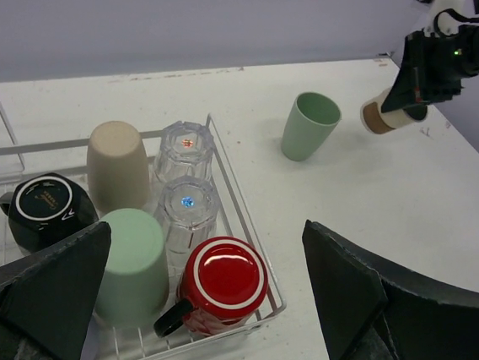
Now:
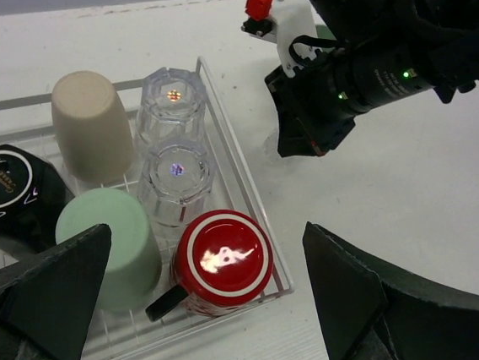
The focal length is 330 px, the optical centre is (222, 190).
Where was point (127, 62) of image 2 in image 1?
[147, 119]
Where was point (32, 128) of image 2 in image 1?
[63, 170]
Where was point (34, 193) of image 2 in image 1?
[71, 213]
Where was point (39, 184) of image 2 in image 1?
[76, 205]
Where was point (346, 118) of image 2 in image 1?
moved
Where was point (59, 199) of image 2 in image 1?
[90, 220]
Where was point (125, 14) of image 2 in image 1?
[147, 81]
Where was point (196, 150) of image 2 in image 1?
[204, 186]
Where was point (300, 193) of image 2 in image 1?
[296, 234]
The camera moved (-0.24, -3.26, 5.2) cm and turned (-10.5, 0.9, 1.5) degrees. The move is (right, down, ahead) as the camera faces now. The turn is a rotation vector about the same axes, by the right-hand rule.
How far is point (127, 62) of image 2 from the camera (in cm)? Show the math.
In image 1: (147, 119)
Lens distortion: small
Corrected for the turn = (147, 119) rotated by (10.5, -0.9, -1.5) degrees = (134, 54)
Parallax in y = 54 - 62 = -8 px, too small to triangulate
Depth by eye ≈ 49.1 cm
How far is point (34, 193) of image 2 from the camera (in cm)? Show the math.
In image 1: (71, 213)
Lens distortion: small
Corrected for the turn = (71, 213) rotated by (10.5, -0.9, -1.5) degrees = (64, 156)
Parallax in y = 156 - 193 = -37 px
Pixels from centre = 156 - 190 = -34 px
Depth = (focal length × move down - pixels from centre × move ahead) / parallax = (330 × (-3.26) - (-34) × 5.2) / (-37) = (-1075.8 - (-176.8)) / (-37) = -899 / (-37) = 24.3 cm
